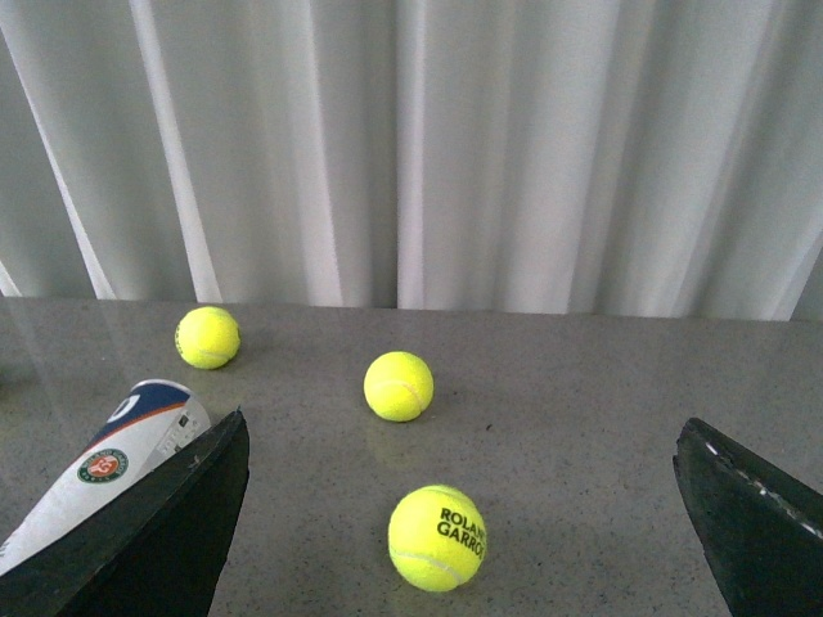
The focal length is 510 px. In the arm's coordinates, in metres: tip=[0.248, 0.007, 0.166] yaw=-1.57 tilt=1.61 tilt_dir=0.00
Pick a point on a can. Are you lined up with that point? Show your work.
Can: pixel (109, 465)
Where the gripper would land if lowered straight down: below the image
Offset right in the image ≈ -0.229 m
Offset up in the image ≈ 0.192 m
Image right, in the arm's axes = (cos(yaw), sin(yaw)) = (cos(-1.57), sin(-1.57)) = (0.001, -1.000)
Image up, in the arm's axes = (-sin(yaw), cos(yaw)) = (1.000, 0.001)
Move = offset right · image right + offset up · image up = -0.229 · (0.001, -1.000) + 0.192 · (1.000, 0.001) = (0.192, 0.229) m
New position = tip + move = (0.248, 0.007) + (0.192, 0.229) = (0.440, 0.236) m
Distance to move = √(0.192² + 0.229²) = 0.299 m
Lined up (within 0.02 m)? 0.299 ≥ 0.02, so no
